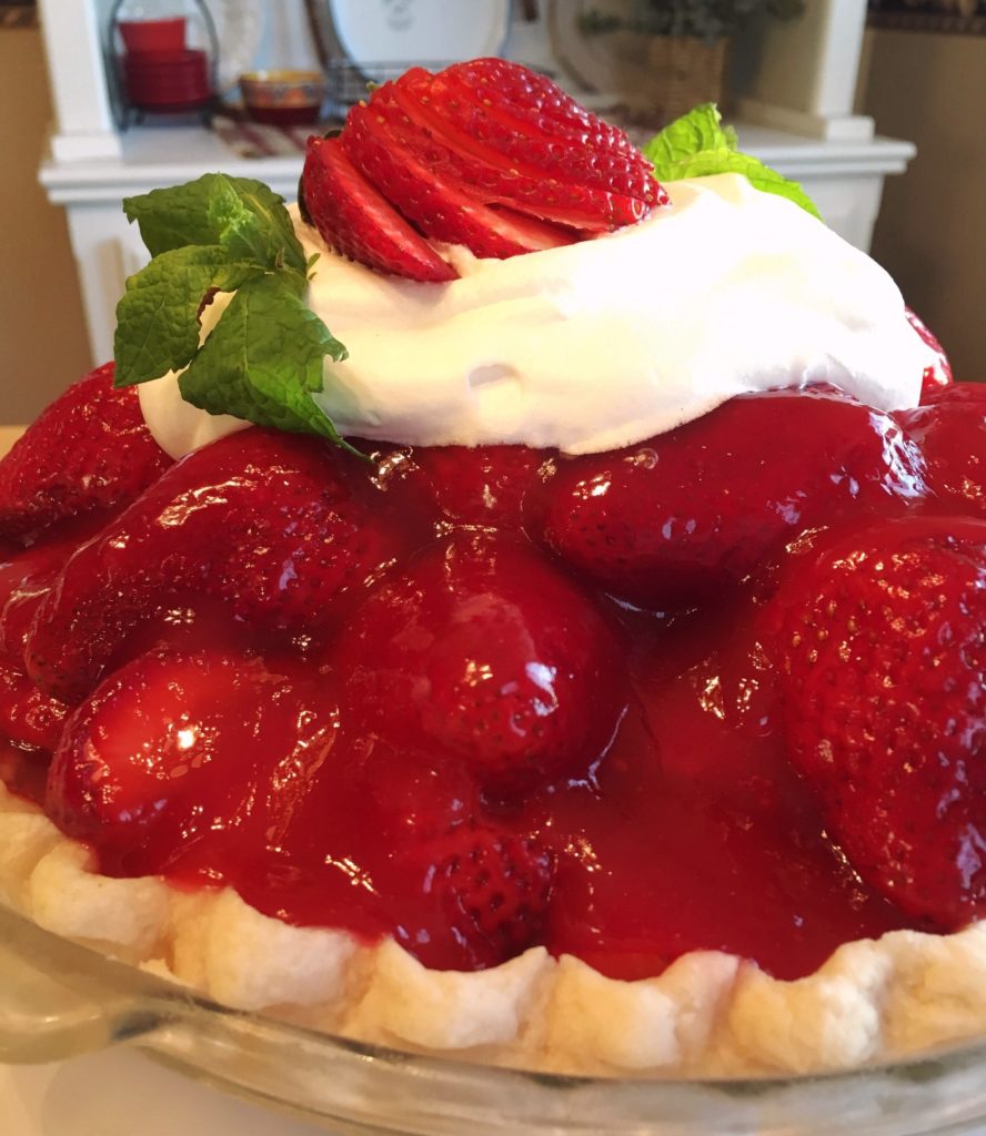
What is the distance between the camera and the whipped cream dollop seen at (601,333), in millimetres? 232 mm or so.
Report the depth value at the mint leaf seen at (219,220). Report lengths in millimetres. Somewhere near 246 mm.
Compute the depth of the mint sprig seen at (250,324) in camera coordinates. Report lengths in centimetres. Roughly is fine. Its depth is about 23 cm.
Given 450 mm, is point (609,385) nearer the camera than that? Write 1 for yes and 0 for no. 1
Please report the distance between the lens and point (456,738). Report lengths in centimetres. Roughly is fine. The camera is 21 cm from point (456,738).
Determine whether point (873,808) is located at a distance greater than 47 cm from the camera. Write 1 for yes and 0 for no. 0
